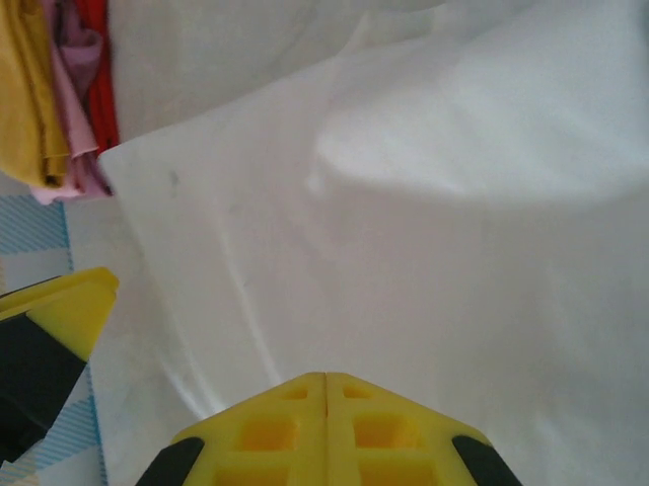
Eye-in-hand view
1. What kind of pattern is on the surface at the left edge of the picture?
It has a blue and white checked pattern with bits of pale yellow or orange.
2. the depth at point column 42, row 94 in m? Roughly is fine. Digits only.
0.35
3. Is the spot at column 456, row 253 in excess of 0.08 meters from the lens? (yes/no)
Yes.
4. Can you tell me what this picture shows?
A yellow and black gripper is over a large piece of white fabric, with folded yellow, pink and red cloths in the top left corner and a checked surface along the left side.
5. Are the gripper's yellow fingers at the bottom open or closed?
They look closed, with the two yellow halves meeting in the middle.
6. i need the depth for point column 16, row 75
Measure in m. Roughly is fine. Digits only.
0.35
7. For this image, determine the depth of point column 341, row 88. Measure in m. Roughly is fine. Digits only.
0.19
